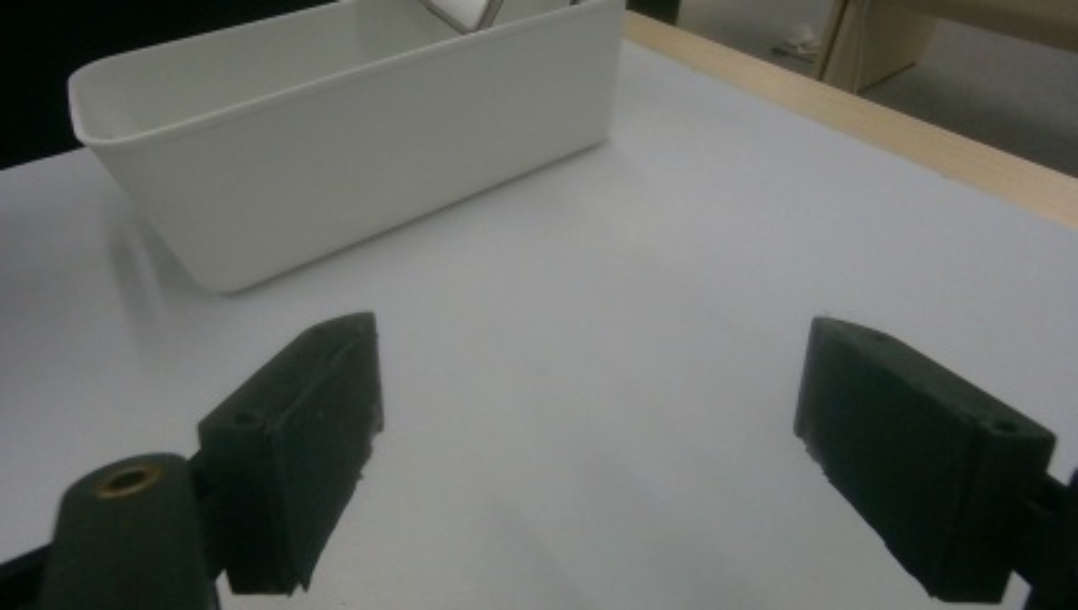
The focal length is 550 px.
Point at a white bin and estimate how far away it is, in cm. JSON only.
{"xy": [291, 130], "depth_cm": 24.4}
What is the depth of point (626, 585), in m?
0.18
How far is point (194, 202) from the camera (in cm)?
24.2
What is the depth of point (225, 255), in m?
0.26
